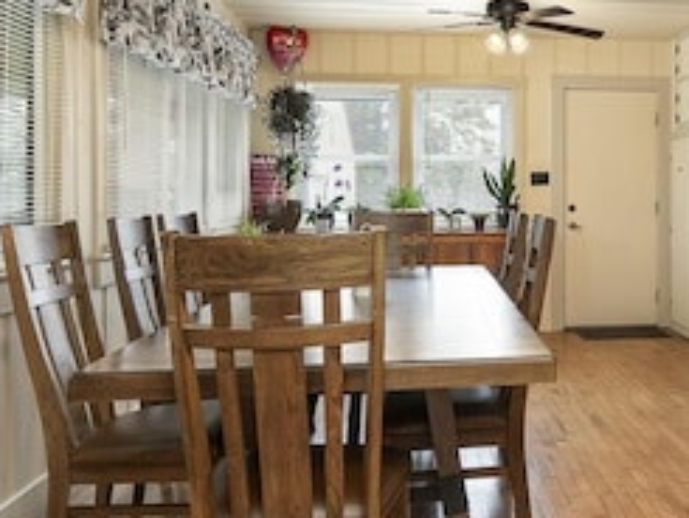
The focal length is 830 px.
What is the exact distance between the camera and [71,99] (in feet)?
11.4

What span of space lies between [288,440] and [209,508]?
24 cm

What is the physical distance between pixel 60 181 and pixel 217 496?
179cm

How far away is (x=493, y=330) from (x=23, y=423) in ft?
5.67

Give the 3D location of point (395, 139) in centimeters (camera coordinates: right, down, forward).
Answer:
(43, -95, 658)

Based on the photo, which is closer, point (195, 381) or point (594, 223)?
point (195, 381)

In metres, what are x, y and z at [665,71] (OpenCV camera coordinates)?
(2.59, -1.51, 6.22)

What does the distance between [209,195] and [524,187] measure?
2.37 metres

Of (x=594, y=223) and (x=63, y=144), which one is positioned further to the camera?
(x=594, y=223)

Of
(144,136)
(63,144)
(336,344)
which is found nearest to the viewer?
(336,344)

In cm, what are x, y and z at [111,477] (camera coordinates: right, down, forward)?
(-55, 54, 231)

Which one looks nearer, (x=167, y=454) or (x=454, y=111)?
(x=167, y=454)

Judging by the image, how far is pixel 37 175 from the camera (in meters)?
3.25

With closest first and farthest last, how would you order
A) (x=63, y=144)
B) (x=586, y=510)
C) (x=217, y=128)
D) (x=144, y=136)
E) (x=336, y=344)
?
(x=336, y=344) < (x=586, y=510) < (x=63, y=144) < (x=144, y=136) < (x=217, y=128)

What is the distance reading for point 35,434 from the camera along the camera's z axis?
10.5ft

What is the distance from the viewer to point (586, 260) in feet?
21.0

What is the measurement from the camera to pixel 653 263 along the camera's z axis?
637cm

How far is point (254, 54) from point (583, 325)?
10.8 ft

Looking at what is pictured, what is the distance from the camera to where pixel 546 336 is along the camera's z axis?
6.26m

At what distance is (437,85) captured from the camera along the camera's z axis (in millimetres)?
6435

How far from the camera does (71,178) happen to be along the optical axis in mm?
3484

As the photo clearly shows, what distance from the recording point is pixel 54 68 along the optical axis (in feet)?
10.9

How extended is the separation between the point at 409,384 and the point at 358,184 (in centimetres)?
494
